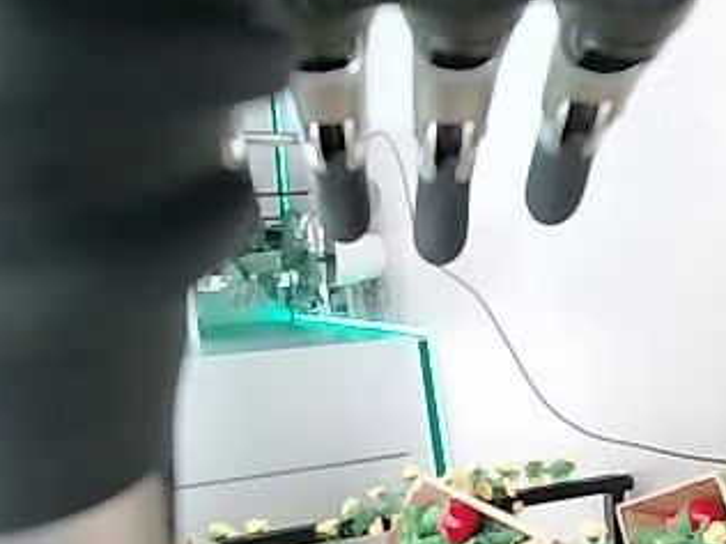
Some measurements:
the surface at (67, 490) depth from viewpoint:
7 cm
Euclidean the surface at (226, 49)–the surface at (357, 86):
10 cm
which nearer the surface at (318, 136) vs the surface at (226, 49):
the surface at (226, 49)
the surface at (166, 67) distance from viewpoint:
6 cm
